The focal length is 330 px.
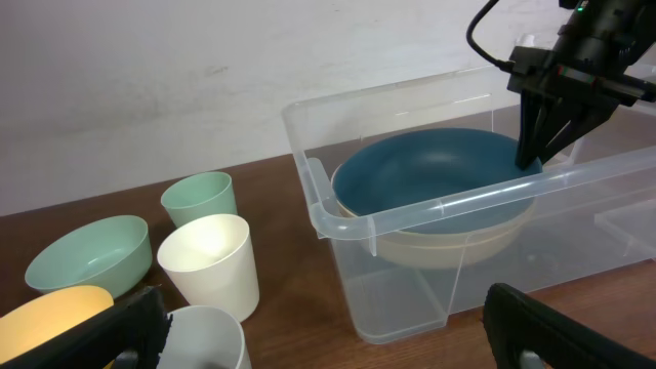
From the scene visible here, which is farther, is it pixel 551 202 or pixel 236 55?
pixel 236 55

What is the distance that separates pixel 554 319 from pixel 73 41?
2.094 feet

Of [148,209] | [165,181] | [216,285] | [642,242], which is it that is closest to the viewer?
[216,285]

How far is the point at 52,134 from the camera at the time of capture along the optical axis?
1.757 feet

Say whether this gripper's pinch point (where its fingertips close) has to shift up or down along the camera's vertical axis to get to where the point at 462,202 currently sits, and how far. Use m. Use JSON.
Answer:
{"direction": "up", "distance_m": 0.024}

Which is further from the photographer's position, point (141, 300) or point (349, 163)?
point (349, 163)

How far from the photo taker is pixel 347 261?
215 millimetres

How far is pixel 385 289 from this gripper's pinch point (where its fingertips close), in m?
0.150

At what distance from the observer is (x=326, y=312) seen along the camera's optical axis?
305mm

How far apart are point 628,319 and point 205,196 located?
420 mm

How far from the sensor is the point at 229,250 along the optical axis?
12.45 inches

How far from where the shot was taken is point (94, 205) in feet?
1.842

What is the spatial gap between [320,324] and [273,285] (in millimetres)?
72

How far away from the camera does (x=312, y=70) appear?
569 millimetres

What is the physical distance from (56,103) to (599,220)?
27.63 inches

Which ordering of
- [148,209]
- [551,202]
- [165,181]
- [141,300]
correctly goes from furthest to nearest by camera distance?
[165,181], [148,209], [551,202], [141,300]

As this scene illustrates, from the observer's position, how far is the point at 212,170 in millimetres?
617

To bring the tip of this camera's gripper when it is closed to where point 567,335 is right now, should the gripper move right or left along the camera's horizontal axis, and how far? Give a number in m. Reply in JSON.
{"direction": "right", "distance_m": 0.048}

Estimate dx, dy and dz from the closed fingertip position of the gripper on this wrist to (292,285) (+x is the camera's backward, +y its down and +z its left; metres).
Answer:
(-0.243, 0.068, 0.036)

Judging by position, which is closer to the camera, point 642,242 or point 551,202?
point 551,202

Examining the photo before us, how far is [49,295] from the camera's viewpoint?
0.302 m

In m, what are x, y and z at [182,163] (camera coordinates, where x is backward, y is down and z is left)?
(-0.598, -0.039, 0.263)

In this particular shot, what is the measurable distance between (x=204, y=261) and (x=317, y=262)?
11.6 centimetres

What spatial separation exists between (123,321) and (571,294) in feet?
1.111

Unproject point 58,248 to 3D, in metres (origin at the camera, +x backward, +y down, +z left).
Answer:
(-0.384, 0.074, 0.315)

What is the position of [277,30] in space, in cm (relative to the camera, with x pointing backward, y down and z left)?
(-52.8, -24.7, 8.2)

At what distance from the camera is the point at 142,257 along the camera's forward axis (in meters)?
0.371
